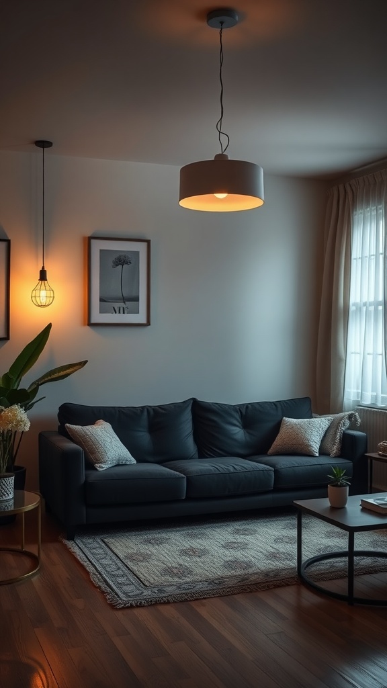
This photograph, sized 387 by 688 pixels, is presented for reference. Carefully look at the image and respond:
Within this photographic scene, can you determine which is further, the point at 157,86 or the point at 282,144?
the point at 282,144

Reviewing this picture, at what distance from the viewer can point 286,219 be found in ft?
20.3

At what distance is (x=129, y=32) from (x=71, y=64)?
1.65 ft

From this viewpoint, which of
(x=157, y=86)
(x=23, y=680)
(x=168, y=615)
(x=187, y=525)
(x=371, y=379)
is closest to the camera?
(x=23, y=680)

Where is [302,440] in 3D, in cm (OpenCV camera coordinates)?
(84, 74, 525)

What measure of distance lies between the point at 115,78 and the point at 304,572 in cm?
290

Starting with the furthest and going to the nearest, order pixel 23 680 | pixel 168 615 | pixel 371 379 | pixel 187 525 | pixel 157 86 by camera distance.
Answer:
1. pixel 371 379
2. pixel 187 525
3. pixel 157 86
4. pixel 168 615
5. pixel 23 680

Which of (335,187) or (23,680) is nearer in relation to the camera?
(23,680)

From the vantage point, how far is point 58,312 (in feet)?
17.7

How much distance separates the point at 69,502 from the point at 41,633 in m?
1.40

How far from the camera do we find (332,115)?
441 centimetres

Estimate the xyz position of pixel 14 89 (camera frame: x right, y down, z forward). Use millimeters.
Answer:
(-1040, -1477, 3945)

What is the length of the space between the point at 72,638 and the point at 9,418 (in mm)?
1308

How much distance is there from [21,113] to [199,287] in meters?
2.15

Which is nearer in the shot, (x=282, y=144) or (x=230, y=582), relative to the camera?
(x=230, y=582)

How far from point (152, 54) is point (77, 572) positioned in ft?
9.13

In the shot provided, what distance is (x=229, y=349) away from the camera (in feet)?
19.6

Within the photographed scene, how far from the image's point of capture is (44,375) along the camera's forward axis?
4969 mm

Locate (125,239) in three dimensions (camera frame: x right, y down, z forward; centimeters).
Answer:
(-55, -86, 557)

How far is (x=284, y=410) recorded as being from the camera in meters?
5.68

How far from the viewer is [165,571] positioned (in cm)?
374

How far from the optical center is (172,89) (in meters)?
3.91

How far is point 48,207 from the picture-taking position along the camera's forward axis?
5.36 meters
